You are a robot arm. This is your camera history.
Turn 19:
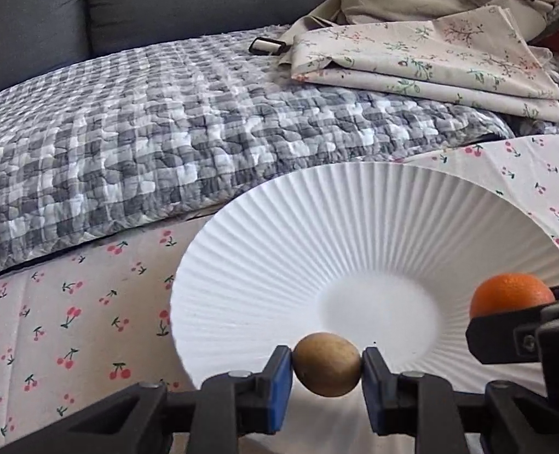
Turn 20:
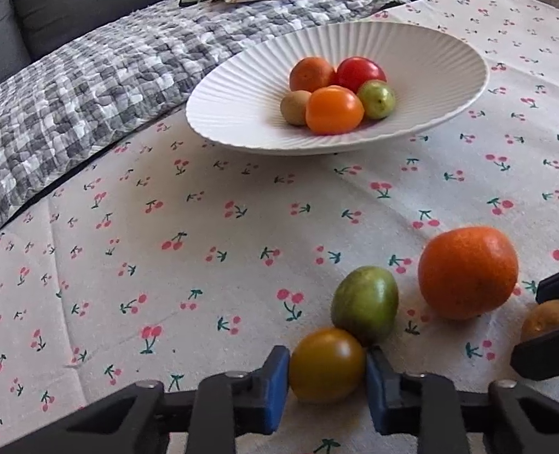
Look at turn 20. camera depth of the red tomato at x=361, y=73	11.1 inches
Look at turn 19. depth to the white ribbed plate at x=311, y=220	10.2 inches
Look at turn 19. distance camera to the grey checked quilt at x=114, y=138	13.1 inches
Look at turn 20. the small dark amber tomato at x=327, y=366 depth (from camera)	5.5 inches
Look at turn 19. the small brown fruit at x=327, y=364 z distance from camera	5.4 inches
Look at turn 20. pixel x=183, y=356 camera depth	7.4 inches
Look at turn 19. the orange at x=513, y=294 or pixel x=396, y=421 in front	pixel x=396, y=421
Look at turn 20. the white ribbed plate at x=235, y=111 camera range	11.6 inches
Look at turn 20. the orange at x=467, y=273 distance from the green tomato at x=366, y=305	1.6 inches
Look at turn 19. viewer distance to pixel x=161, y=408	3.4 inches
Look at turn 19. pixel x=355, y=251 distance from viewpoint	9.9 inches
